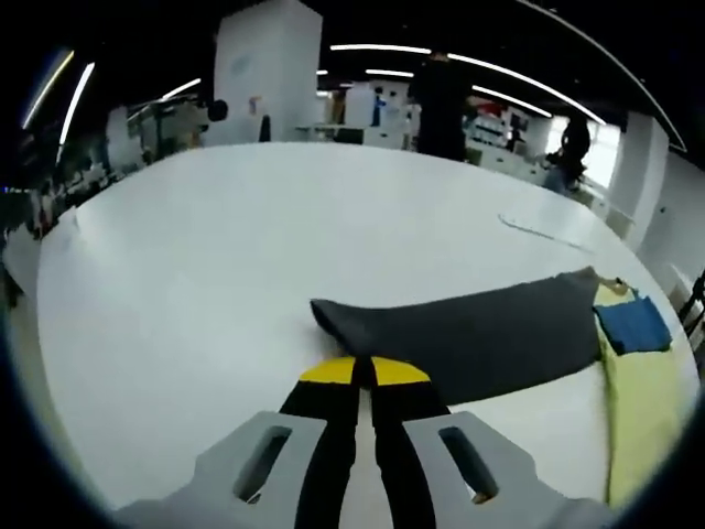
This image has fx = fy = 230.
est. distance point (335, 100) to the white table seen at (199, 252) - 266.8 centimetres
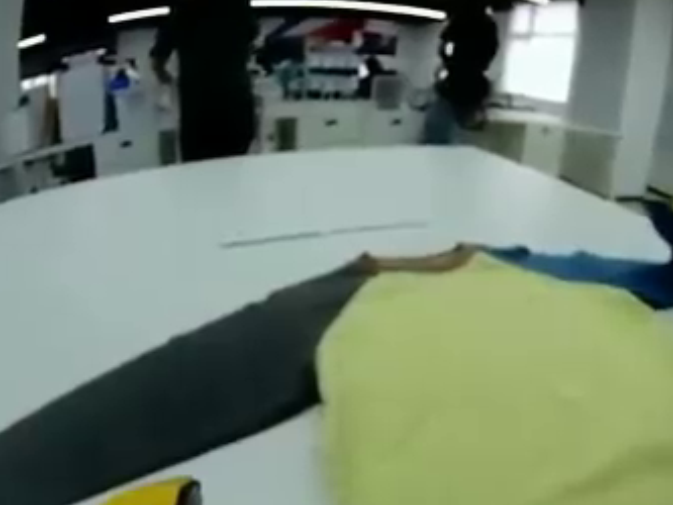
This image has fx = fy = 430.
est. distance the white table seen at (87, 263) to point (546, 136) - 323.6 centimetres
